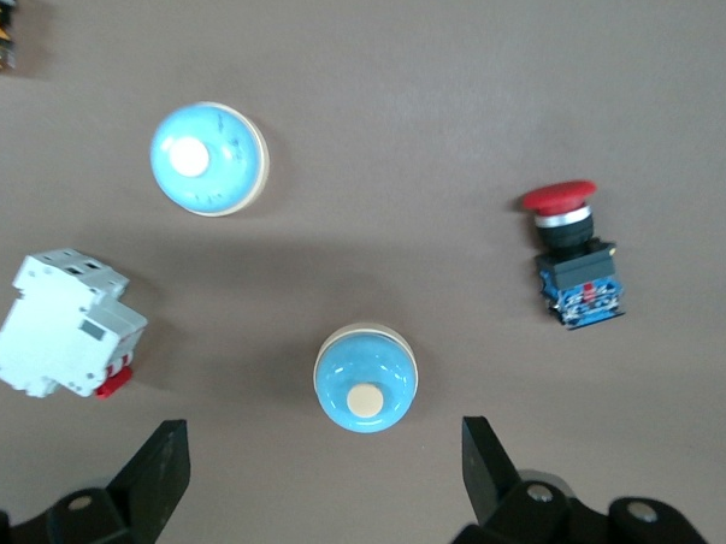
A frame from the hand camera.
Which side edge of the image, right or left, would the white breaker reach first if pushed sideways along the shortest route out? Format: JSON
Answer: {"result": "left"}
Sweeping a ruler's edge top-to-bottom across the picture, which object does it meet first, the white breaker or the red-capped push button near (562,197)? Format: JSON
Answer: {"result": "the red-capped push button"}
If the gripper drifted off the white breaker and ended up over the red-capped push button near (562,197), which way did it drift, right or left? Format: JSON
Answer: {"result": "right"}
